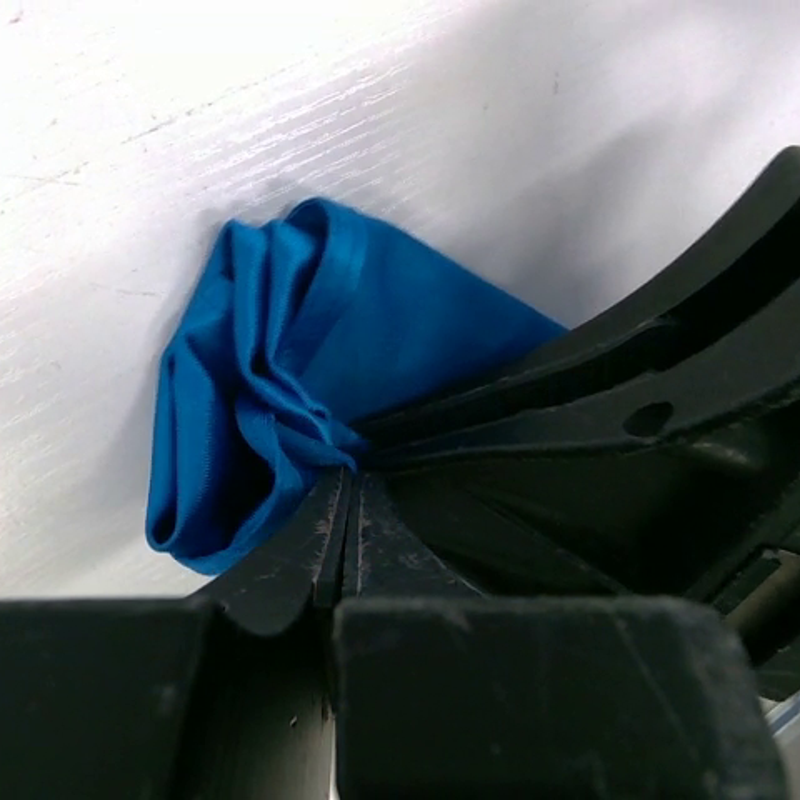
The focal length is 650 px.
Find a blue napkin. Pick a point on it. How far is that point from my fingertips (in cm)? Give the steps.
Where the fingertips would meet: pixel (354, 480), depth ~ 14.9 cm
Blue napkin: pixel (325, 317), depth ~ 14.8 cm
Ahead = object depth - fingertip depth = 14.8 - 14.9 = -0.1 cm
Right of the fingertips ~ -0.6 cm
Down from the fingertips ~ -3.7 cm
Total distance = sqrt(ahead**2 + right**2 + down**2) = sqrt((-0.1)**2 + (-0.6)**2 + (-3.7)**2) = 3.7 cm
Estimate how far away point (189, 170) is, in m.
0.134
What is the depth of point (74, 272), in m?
0.132
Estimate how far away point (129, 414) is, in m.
0.148
